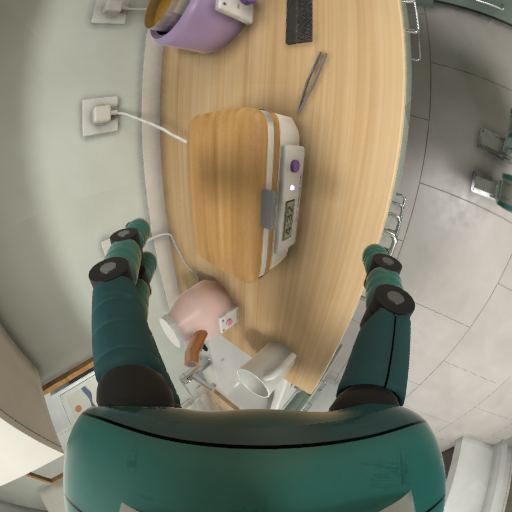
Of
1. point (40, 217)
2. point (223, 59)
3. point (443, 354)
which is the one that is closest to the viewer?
point (223, 59)

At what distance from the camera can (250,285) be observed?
1.409 ft

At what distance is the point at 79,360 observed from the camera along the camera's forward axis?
1.453 ft

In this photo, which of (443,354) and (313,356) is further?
(443,354)

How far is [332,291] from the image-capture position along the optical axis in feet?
1.020

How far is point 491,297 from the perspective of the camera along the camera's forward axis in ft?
2.094

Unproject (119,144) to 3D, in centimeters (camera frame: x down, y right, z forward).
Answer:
(-25.3, -31.0, 38.3)

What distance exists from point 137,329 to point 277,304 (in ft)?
1.195

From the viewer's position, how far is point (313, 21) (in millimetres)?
157

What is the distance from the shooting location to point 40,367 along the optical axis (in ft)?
1.091

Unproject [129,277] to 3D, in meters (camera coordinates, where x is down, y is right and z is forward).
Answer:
(0.008, -0.047, 0.072)

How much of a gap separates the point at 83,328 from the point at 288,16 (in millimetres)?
786

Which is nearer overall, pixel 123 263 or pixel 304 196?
pixel 123 263

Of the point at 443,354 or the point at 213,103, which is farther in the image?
the point at 443,354

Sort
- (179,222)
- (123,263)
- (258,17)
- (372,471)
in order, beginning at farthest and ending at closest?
1. (179,222)
2. (258,17)
3. (123,263)
4. (372,471)

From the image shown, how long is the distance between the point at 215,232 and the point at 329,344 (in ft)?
0.893

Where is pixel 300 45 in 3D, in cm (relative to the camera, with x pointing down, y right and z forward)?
(-27.5, 5.8, 18.6)

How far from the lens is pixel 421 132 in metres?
0.667

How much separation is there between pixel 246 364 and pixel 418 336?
3.945 ft

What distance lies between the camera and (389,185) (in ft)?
0.676

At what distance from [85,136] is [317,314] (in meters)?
0.575

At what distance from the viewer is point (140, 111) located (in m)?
0.382

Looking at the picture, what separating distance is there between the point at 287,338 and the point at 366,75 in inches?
17.88
